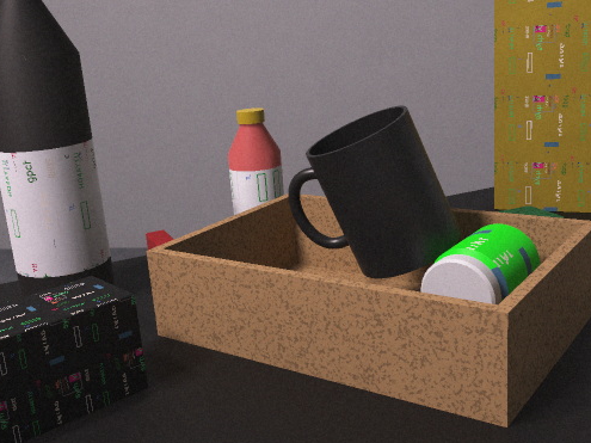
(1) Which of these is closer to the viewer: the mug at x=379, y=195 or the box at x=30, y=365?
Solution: The box.
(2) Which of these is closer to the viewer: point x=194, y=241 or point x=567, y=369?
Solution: Point x=567, y=369.
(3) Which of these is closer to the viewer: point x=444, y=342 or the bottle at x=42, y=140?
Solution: Point x=444, y=342.
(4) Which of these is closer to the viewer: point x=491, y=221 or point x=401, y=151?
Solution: Point x=401, y=151.
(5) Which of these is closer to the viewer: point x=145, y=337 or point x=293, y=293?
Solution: Point x=293, y=293.
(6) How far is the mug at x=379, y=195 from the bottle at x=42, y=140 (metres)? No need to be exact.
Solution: Approximately 0.30m.
